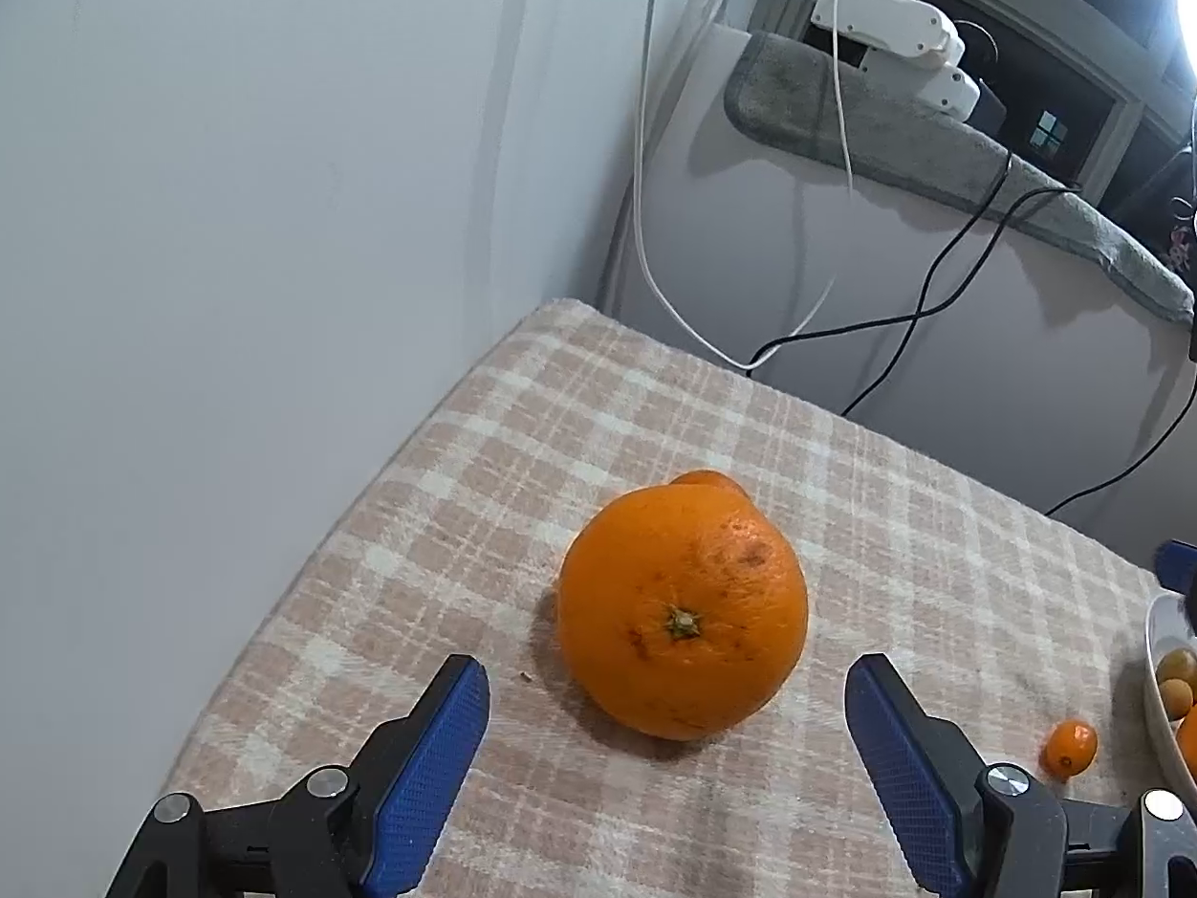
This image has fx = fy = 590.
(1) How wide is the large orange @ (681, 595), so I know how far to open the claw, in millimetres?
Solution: I'd say 68 millimetres.
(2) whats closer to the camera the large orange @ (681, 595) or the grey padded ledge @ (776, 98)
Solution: The large orange, it seems.
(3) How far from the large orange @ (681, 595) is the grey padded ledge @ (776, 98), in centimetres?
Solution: It comes to 37.5 centimetres.
